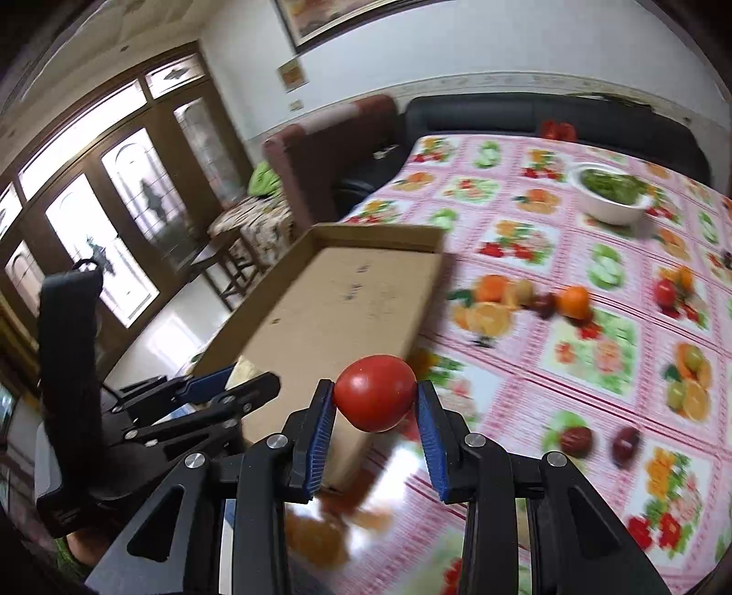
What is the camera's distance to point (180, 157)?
2.06 m

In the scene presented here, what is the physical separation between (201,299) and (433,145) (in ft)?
7.98

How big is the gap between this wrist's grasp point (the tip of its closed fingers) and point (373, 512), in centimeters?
11.0

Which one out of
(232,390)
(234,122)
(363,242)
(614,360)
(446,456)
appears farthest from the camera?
(234,122)

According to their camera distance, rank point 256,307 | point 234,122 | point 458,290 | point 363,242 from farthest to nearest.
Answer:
point 234,122 → point 363,242 → point 256,307 → point 458,290

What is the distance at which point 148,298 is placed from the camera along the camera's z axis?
2274 millimetres

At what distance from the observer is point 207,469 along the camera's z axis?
61 mm

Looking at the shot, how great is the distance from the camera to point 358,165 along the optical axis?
1.46m

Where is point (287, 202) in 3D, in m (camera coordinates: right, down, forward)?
(-0.467, -0.617, 1.402)

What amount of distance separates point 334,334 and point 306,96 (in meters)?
2.51

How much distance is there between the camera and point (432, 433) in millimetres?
86

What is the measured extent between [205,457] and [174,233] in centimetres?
319.2

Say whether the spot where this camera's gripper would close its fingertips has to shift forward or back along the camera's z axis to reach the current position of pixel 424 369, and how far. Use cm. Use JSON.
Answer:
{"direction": "forward", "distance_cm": 11.3}

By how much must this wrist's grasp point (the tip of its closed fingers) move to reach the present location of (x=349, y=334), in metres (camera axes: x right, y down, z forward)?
(-0.026, -0.017, 0.156)

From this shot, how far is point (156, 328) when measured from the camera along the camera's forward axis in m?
2.20

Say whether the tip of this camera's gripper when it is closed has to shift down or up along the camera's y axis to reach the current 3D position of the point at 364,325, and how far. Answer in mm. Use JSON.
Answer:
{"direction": "up", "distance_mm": 26}

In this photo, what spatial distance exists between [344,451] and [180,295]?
3047 millimetres

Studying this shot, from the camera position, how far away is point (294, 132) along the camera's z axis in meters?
1.11

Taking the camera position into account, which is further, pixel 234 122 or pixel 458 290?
pixel 234 122

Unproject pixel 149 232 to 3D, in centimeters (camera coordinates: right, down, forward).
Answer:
(-226.6, -83.6, 209.6)

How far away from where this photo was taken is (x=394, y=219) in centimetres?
43.3

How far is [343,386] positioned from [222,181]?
338.4 centimetres

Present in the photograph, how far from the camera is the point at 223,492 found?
61mm

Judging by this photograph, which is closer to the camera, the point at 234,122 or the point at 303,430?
the point at 303,430

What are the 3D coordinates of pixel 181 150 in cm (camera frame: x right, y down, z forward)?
(-198.8, -170.5, 204.2)

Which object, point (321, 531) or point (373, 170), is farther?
point (373, 170)

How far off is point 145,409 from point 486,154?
2.076 ft
